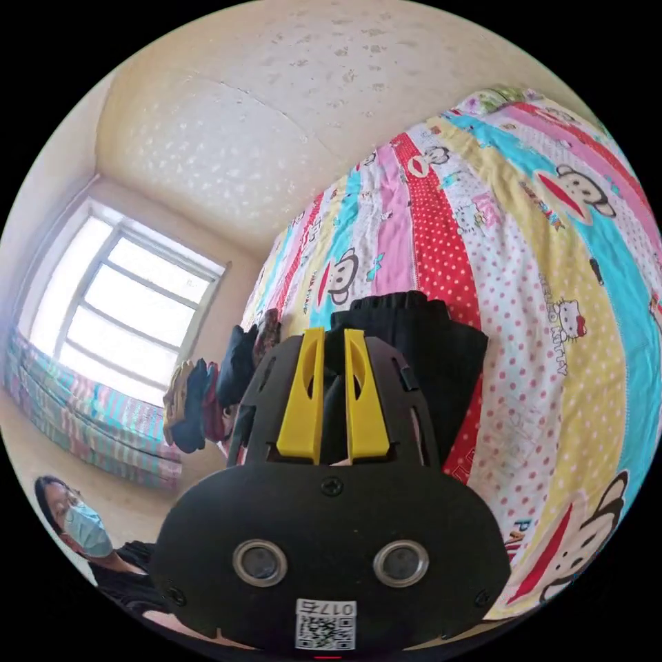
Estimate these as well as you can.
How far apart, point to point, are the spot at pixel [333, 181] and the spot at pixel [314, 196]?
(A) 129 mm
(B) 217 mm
(B) 217 mm
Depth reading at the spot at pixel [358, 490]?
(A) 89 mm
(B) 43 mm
(B) 43 mm
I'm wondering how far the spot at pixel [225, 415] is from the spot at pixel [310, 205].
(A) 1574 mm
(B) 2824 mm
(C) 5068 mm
(A) 1574 mm
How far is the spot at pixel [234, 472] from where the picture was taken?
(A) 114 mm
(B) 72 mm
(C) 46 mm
(C) 46 mm
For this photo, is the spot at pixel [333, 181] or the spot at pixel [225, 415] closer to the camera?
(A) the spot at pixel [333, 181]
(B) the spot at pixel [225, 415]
(B) the spot at pixel [225, 415]
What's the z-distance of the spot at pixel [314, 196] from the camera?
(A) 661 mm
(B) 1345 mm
(B) 1345 mm
